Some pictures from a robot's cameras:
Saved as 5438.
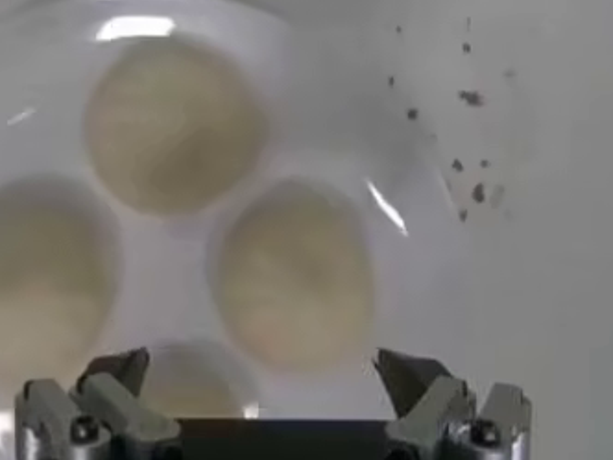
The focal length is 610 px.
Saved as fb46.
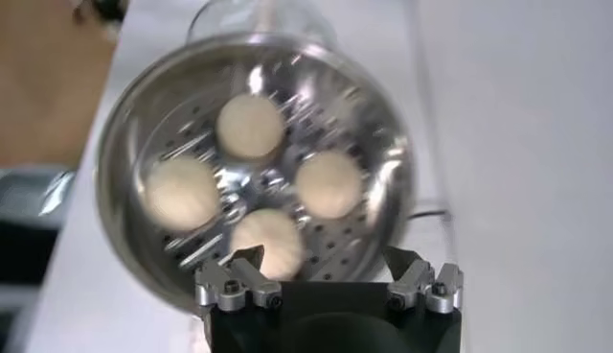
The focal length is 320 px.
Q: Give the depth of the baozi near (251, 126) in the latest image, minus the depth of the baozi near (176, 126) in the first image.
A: 4.6 centimetres
